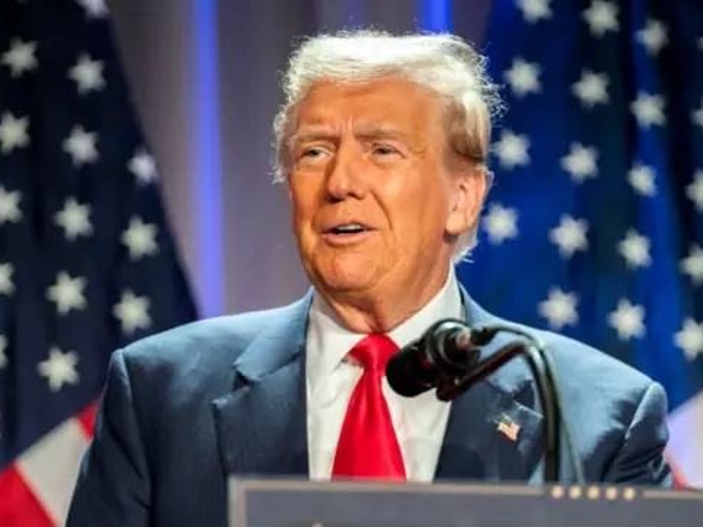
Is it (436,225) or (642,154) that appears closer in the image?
(436,225)

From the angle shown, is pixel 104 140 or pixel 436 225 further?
pixel 104 140

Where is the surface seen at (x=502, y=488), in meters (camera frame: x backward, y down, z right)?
(-2.20, 0.17, 0.11)

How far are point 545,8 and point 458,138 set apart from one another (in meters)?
1.48

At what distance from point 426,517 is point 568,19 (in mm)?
3685

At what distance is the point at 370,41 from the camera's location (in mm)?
4418

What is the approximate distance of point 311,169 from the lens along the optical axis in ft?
13.7

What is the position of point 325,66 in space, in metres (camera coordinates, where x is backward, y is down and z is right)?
(-4.33, -0.29, -0.04)

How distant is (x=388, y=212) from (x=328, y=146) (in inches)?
6.2

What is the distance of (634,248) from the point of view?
18.6 feet

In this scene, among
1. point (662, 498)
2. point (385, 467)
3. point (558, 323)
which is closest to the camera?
point (662, 498)

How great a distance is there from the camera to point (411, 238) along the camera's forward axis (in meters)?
4.18

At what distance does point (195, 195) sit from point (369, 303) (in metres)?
1.58

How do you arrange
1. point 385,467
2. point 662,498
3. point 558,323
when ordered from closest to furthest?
point 662,498, point 385,467, point 558,323

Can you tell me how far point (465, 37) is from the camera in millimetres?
5767

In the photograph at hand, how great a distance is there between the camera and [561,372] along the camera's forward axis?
14.3 ft

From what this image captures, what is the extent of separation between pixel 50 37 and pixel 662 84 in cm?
121

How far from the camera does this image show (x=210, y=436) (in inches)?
161

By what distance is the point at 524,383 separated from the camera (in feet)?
13.7

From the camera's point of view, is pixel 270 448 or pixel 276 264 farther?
pixel 276 264

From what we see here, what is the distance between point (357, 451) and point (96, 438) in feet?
1.57

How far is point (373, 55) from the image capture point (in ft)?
14.2

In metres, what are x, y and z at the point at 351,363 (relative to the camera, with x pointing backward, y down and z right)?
(-4.22, 0.14, 0.00)
